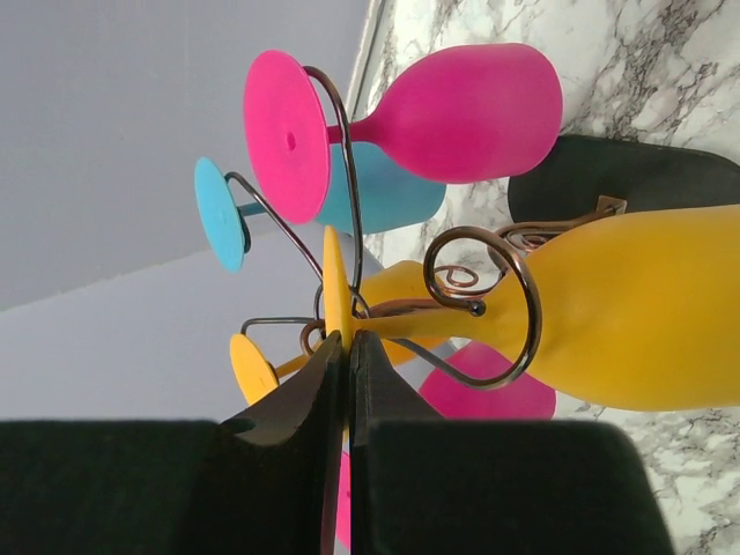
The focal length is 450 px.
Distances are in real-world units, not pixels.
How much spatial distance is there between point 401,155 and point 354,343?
148mm

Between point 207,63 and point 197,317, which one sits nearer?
point 207,63

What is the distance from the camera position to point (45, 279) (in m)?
0.572

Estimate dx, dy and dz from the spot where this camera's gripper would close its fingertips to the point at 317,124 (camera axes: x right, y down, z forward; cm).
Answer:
(-1.6, -8.4, 3.7)

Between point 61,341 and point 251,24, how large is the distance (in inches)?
17.41

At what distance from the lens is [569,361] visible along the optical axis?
158 millimetres

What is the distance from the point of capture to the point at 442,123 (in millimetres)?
238

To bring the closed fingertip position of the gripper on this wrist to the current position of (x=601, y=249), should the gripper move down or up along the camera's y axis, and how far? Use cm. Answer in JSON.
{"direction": "up", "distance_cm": 3.1}

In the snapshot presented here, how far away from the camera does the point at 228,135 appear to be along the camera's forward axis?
0.602 m

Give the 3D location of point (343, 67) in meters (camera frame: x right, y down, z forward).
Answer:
(-0.043, -0.305, 0.637)

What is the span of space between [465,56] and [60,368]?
1.810 ft

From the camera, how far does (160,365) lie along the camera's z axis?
561mm

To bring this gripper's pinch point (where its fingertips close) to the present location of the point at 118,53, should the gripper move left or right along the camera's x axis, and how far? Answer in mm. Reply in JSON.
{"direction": "left", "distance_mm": 252}

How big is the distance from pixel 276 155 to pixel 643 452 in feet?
1.601

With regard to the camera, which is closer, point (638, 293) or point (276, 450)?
point (276, 450)

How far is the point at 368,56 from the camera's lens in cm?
62.4

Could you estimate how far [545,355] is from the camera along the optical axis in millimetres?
162

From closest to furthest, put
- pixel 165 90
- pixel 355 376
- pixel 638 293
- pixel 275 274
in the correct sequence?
pixel 355 376 < pixel 638 293 < pixel 165 90 < pixel 275 274

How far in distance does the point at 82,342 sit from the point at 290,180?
0.485 meters

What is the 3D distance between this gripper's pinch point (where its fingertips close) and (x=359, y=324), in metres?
0.007

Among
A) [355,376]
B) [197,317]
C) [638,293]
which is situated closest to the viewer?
[355,376]

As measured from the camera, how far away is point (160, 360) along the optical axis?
1.861ft

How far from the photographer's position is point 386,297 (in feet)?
1.140

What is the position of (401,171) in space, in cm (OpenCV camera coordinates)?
(2.0, -8.0, 32.4)

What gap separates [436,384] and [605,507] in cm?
28.6

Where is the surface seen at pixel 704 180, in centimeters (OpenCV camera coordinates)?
(26.2, -8.1, 35.5)

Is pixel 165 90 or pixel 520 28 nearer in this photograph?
pixel 520 28
